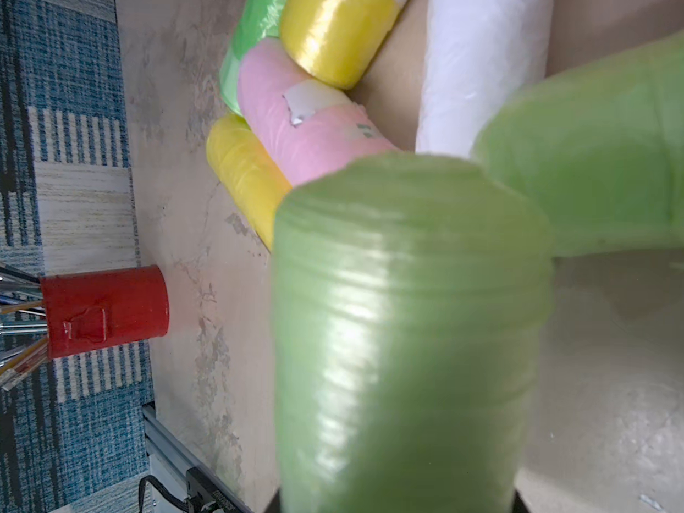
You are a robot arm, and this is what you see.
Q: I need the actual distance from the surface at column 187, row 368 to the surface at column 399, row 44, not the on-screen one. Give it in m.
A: Around 0.425 metres, point to point.
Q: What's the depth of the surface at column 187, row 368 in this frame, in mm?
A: The depth is 479 millimetres.
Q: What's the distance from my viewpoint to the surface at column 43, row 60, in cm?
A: 59.0 centimetres or so.
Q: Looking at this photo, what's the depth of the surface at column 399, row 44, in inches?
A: The depth is 7.5 inches.
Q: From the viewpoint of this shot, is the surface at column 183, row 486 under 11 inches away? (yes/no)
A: no
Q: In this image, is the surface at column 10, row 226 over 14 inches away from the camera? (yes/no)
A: yes
